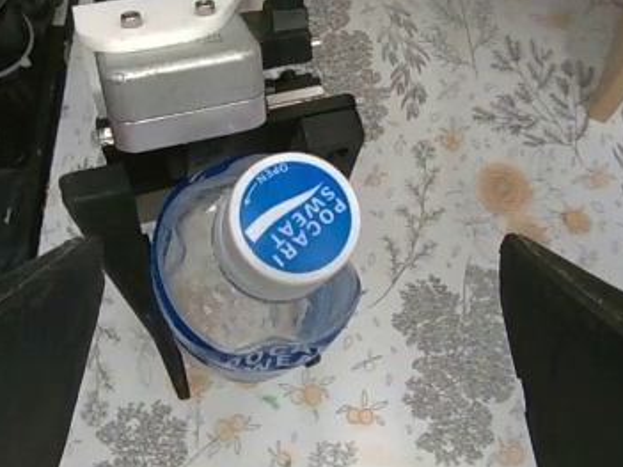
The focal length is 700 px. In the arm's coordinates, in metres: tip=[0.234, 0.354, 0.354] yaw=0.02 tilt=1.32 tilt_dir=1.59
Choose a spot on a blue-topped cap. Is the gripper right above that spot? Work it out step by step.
Blue-topped cap: pixel (288, 228)
Going straight down, the gripper lands at: (299, 253)
Offset right in the picture ~ -0.002 m
Offset up in the picture ~ 0.005 m
Picture right, in the arm's axes = (cos(yaw), sin(yaw)) = (cos(0.02), sin(0.02)) = (1.000, 0.020)
Picture up, in the arm's axes = (-sin(yaw), cos(yaw)) = (-0.020, 1.000)
Move = offset right * picture right + offset up * picture up = -0.002 * (1.000, 0.020) + 0.005 * (-0.020, 1.000) = (-0.002, 0.005) m
New position = tip + move = (0.234, 0.354) + (-0.002, 0.005) = (0.232, 0.359) m
Length of the move = sqrt((-0.002)**2 + 0.005**2) = 0.005 m
Lined up (within 0.02 m)? 0.005 < 0.02, so yes
